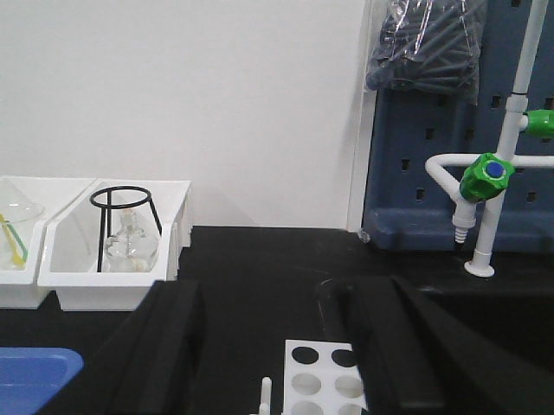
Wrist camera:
I want to know how far point (308, 93) is from the camera. [centimeters] 73.3
what is distance of point (140, 351) to the camera
[centimeters] 8.4
From where this photo was taken, how far away is point (219, 209)? [centimeters] 80.6
How far into the scene is point (490, 224), counting from the camera? [centimeters] 65.0
How far into the scene is point (177, 355), counting from the camera? [centimeters] 8.4
Please estimate how far point (46, 190) lies from point (140, 351). [centimeters] 73.4
What's the straight distance from point (376, 137) over to point (219, 209)? [centimeters] 31.2
